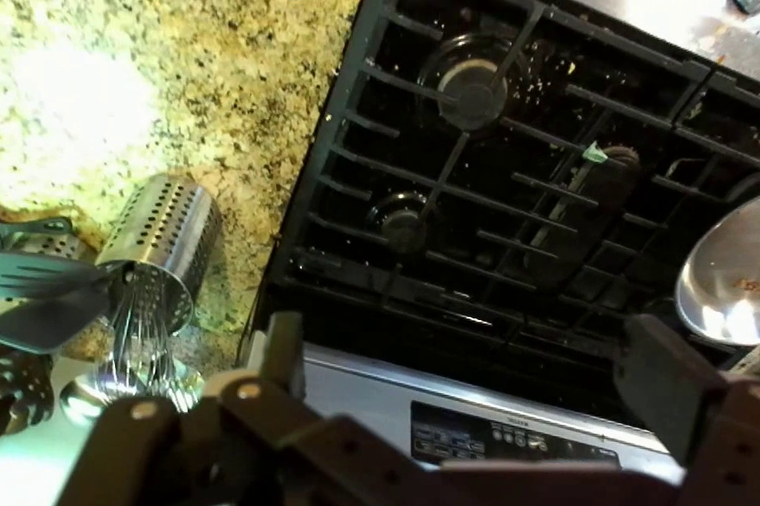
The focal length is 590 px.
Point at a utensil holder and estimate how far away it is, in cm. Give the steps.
Position in the image: (168, 224)
Opposite edges: (116, 223), (206, 270)
Apparent size = √((206 - 116)² + (270 - 223)²) = 102 px
Actual size ≈ 11.6 cm
Distance = focal length · actual size / apparent size = 590 · 11.6 / 102 = 67.1 cm
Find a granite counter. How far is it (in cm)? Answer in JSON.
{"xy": [239, 79], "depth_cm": 67.7}
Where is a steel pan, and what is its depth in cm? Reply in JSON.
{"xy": [758, 270], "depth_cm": 80.7}
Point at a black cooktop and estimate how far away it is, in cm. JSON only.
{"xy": [502, 183], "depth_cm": 74.1}
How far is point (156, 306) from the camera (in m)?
0.682
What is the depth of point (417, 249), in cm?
81.8
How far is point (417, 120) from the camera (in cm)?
69.4
